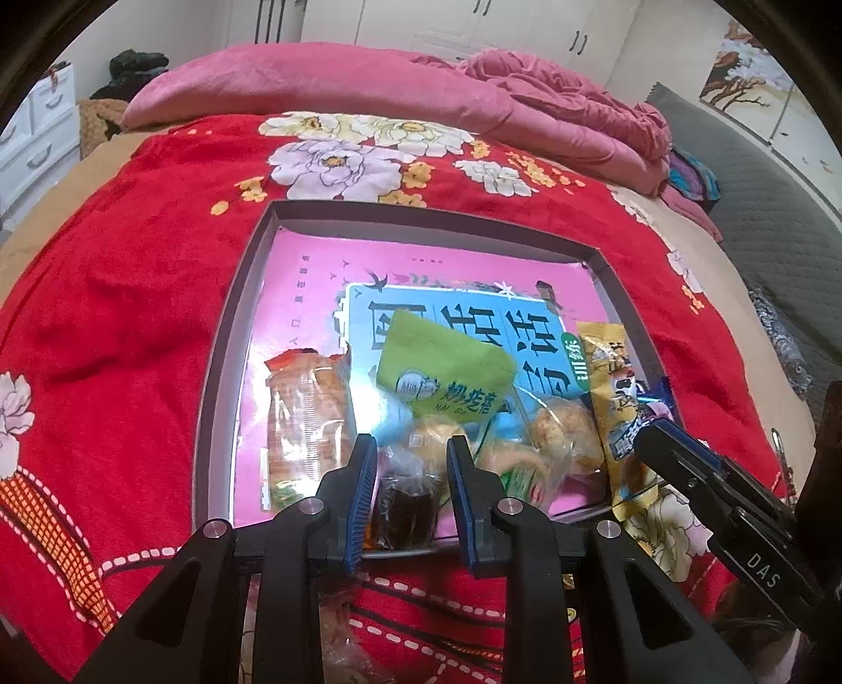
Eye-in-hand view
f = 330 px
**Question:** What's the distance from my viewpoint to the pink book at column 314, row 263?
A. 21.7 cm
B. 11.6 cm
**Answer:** A

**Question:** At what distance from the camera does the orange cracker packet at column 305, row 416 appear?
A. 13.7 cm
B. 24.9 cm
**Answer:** A

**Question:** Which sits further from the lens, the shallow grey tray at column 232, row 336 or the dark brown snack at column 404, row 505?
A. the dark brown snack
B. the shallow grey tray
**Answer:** B

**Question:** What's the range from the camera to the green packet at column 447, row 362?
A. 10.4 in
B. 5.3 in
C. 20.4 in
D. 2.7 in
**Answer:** B

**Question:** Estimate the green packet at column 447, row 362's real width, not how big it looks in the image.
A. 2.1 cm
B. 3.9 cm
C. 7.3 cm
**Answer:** B

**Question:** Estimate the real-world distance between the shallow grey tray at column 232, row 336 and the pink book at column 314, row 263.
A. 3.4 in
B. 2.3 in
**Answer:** A

